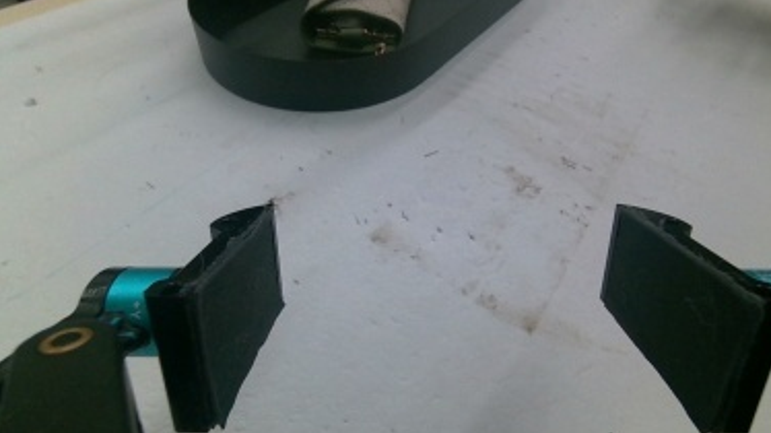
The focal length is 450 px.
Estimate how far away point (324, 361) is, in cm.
15.4
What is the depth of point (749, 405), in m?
0.071
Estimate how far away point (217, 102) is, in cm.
24.4
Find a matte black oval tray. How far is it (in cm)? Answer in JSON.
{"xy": [291, 77], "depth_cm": 22.5}
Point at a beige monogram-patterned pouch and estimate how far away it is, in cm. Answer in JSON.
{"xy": [355, 17], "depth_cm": 26.5}
